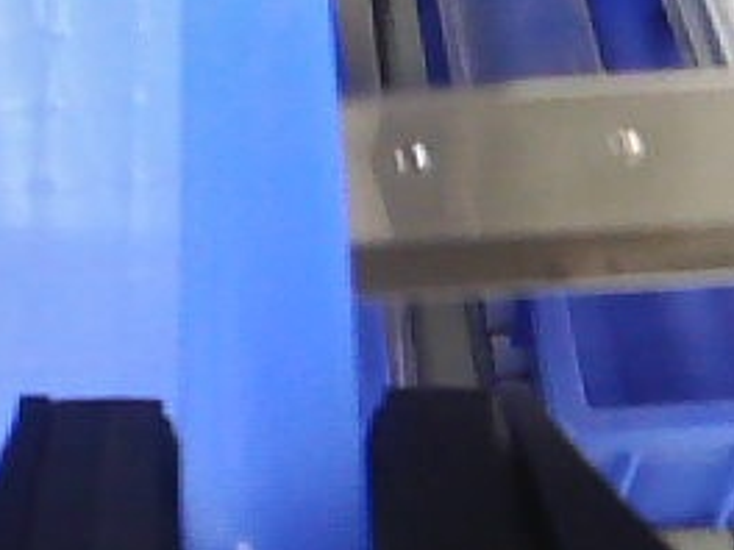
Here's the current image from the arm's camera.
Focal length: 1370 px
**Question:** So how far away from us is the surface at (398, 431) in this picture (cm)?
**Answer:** 10.5 centimetres

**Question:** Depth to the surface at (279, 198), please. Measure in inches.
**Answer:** 4.2 inches

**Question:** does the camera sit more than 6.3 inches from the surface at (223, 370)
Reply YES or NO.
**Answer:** NO

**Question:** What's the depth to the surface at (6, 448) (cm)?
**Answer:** 10.4 centimetres

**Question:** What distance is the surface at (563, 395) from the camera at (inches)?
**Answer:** 30.0 inches

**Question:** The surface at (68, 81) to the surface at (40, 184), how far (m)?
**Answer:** 0.028 metres

